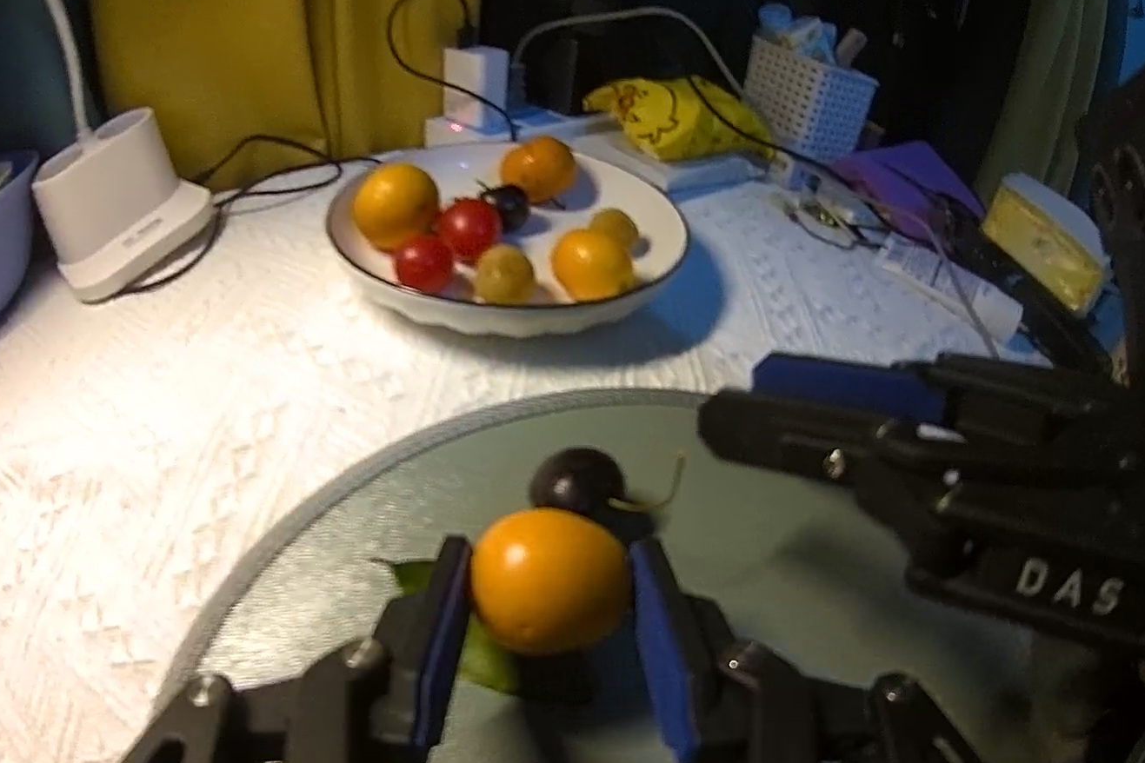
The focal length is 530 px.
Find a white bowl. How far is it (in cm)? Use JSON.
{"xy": [457, 169], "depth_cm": 29.0}
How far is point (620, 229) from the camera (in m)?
0.250
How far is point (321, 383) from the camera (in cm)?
19.2
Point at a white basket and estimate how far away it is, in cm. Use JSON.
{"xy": [815, 106], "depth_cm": 36.0}
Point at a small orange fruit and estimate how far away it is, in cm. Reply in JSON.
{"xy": [549, 576], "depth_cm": 10.4}
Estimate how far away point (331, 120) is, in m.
0.318
